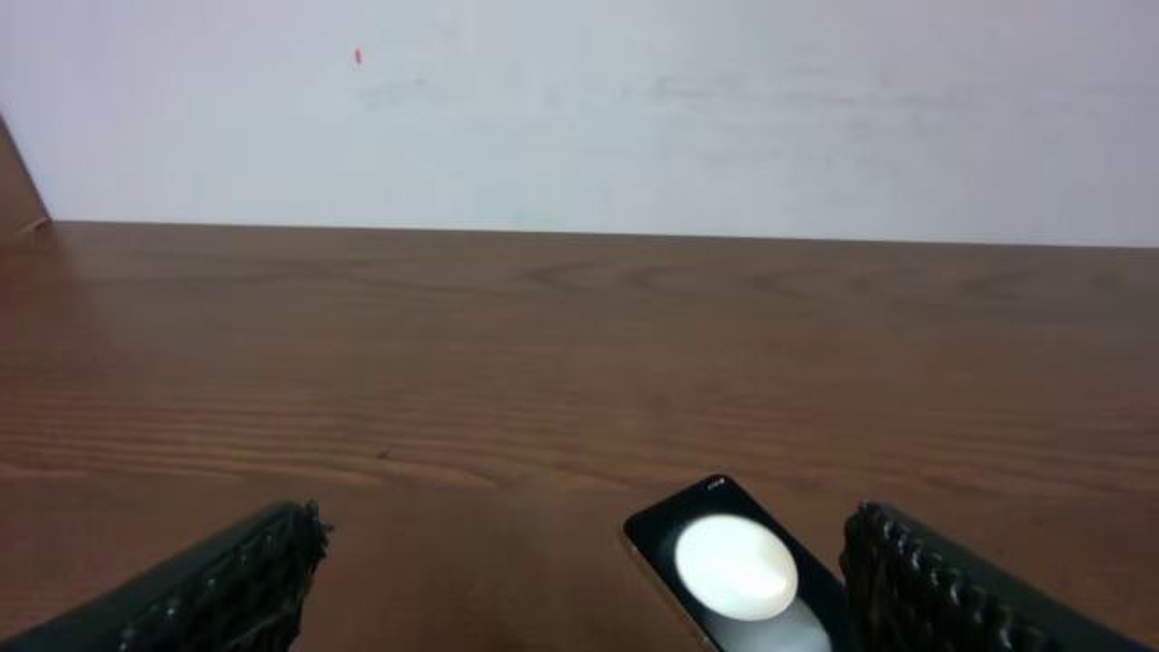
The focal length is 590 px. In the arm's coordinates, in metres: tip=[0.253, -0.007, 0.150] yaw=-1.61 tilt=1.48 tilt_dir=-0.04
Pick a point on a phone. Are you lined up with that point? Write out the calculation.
Phone: pixel (736, 578)
Where the gripper would land if lowered vertically: below the image
Gap right in the image ≈ 0.073 m
Gap up in the image ≈ 0.104 m
Image right, in the arm's axes = (cos(yaw), sin(yaw)) = (cos(-1.61), sin(-1.61)) = (-0.039, -0.999)
Image up, in the arm's axes = (-sin(yaw), cos(yaw)) = (0.999, -0.039)
Move = gap right · image right + gap up · image up = 0.073 · (-0.039, -0.999) + 0.104 · (0.999, -0.039) = (0.101, -0.077) m
New position = tip + move = (0.253, -0.007) + (0.101, -0.077) = (0.354, -0.084) m
Distance to move = √(0.101² + (-0.077)²) = 0.127 m
Lined up (within 0.02 m)? 0.127 ≥ 0.02, so no
